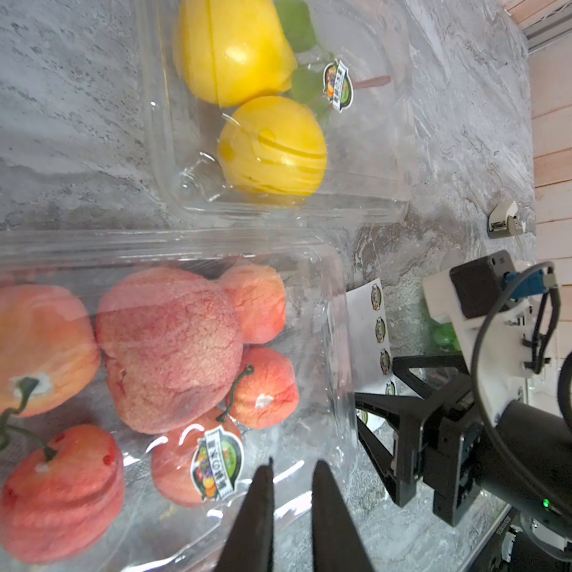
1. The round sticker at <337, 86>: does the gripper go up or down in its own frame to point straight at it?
Up.
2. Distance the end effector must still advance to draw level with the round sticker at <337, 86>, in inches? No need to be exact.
5 in.
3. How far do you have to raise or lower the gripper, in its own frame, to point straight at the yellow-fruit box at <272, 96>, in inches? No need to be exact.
4 in up.
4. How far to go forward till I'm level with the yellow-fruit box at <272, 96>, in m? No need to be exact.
0.14 m.
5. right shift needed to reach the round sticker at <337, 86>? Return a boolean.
True
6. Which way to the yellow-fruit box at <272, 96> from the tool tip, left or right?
Left.
